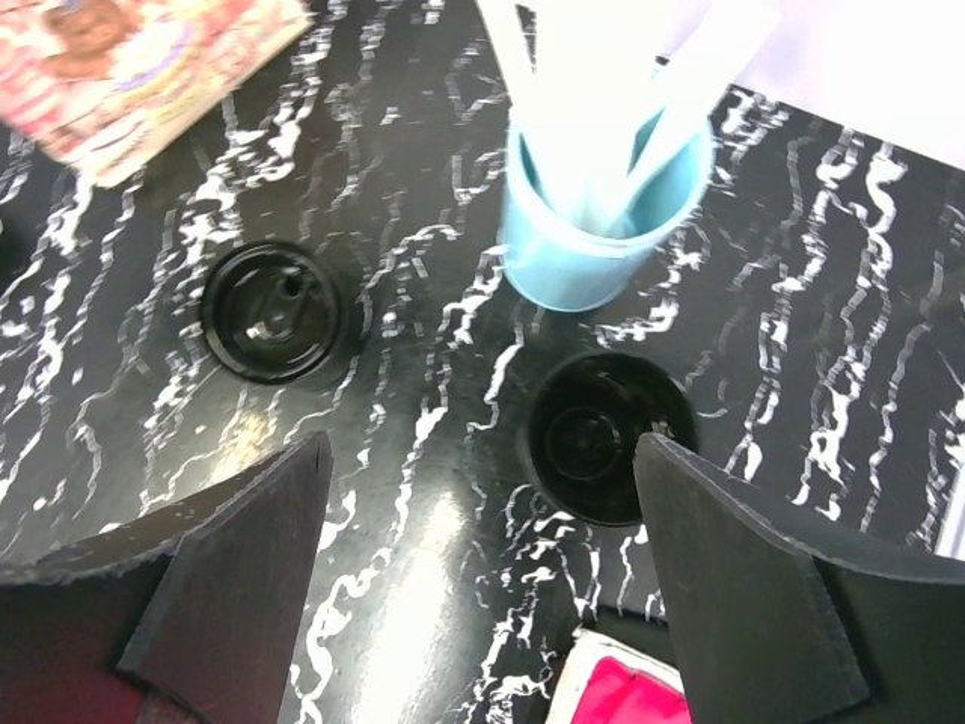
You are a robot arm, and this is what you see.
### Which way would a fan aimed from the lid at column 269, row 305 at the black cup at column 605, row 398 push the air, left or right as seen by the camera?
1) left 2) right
2

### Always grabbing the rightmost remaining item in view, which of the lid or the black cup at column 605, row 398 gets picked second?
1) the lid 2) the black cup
1

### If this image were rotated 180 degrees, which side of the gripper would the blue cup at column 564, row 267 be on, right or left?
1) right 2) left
2

